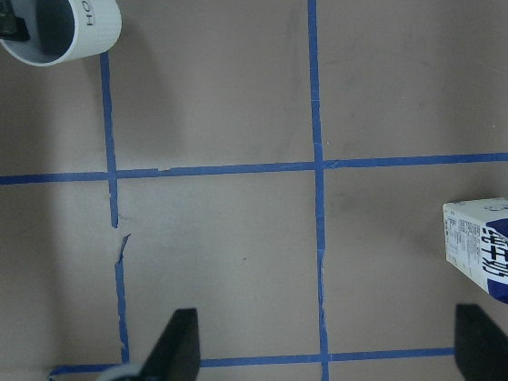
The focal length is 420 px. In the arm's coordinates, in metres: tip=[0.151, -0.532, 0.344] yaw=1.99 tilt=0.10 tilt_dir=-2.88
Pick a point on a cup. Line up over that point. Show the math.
Cup: at (57, 10)
Going straight down, the gripper lands at: (299, 206)
Error right in the picture ≈ -0.246 m
Error up in the picture ≈ 0.215 m
Picture right, in the arm's axes = (cos(yaw), sin(yaw)) = (cos(1.99), sin(1.99)) = (-0.407, 0.913)
Picture up, in the arm's axes = (-sin(yaw), cos(yaw)) = (-0.913, -0.407)
Move = error right × picture right + error up × picture up = -0.246 × (-0.407, 0.913) + 0.215 × (-0.913, -0.407) = (-0.096, -0.312) m
Goal = tip + move = (0.151, -0.532) + (-0.096, -0.312) = (0.055, -0.844) m
Length of the move = √((-0.096)² + (-0.312)²) = 0.326 m
Lined up to begin with (within 0.02 m)? 0.326 ≥ 0.02, so no
